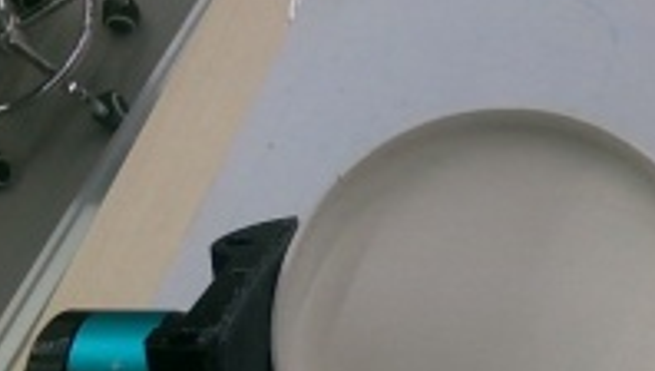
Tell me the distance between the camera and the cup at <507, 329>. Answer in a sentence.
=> The estimated depth of the cup at <507, 329> from the camera is 8.9 cm.
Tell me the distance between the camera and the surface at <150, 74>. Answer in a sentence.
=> The estimated depth of the surface at <150, 74> from the camera is 130.2 cm.
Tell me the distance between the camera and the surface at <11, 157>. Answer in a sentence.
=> The estimated depth of the surface at <11, 157> from the camera is 133.5 cm.
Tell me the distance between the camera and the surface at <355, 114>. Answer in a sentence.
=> The estimated depth of the surface at <355, 114> from the camera is 44.8 cm.
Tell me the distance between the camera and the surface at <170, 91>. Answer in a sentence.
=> The estimated depth of the surface at <170, 91> from the camera is 50.7 cm.
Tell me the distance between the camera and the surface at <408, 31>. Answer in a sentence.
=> The estimated depth of the surface at <408, 31> from the camera is 46.3 cm.
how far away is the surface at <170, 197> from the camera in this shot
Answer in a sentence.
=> The surface at <170, 197> is at a depth of 47.4 cm.
